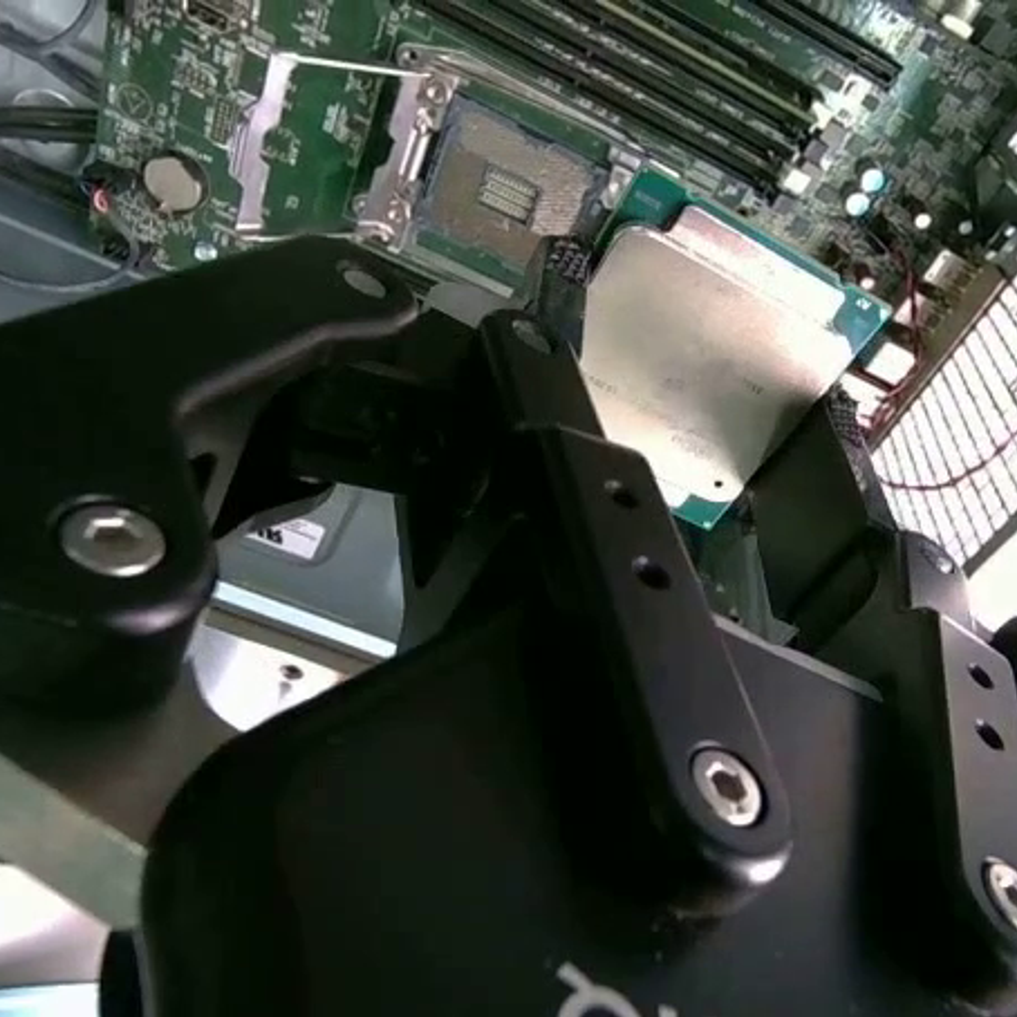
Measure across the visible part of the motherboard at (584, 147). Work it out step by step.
Physical span ≈ 31.8 cm
Edge pixels: (99, 147), (984, 147)
Apparent span = 984 - 99 = 885 px
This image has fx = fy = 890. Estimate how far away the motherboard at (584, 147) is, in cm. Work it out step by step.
Distance from the camera = focal length × physical span / apparent span = 890 × 31.8 / 885 = 32.0 cm
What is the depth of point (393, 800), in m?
0.063
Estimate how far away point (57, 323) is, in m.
0.077
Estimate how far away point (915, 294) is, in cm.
32.6
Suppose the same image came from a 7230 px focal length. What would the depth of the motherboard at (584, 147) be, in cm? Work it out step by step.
Distance from the camera = focal length × physical span / apparent span = 7230 × 31.8 / 885 = 259.8 cm
